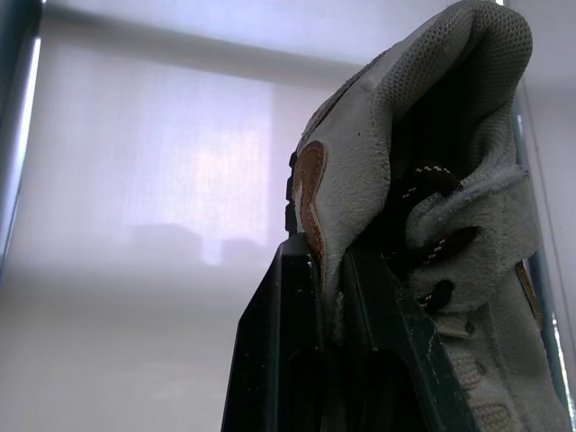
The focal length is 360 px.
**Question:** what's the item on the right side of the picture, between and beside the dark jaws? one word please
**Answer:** shoe

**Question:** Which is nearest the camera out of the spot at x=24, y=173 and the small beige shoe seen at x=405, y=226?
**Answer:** small beige shoe seen at x=405, y=226

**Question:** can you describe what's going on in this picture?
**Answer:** a dark gripper is holding a worn beige-grey shoe with brown trim and dark speckled laces. behind it is a pale, mostly plain surface with a soft bright patch and some faint shadows.

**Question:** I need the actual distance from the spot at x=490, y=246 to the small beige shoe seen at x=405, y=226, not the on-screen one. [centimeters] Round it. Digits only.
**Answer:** 2

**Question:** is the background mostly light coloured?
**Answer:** yes, it's mostly a pale whitish grey.

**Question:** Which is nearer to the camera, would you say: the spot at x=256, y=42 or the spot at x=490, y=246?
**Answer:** spot at x=490, y=246

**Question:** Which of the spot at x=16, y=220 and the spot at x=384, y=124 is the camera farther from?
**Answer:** spot at x=16, y=220

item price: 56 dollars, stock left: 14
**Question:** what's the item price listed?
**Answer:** 56 dollars

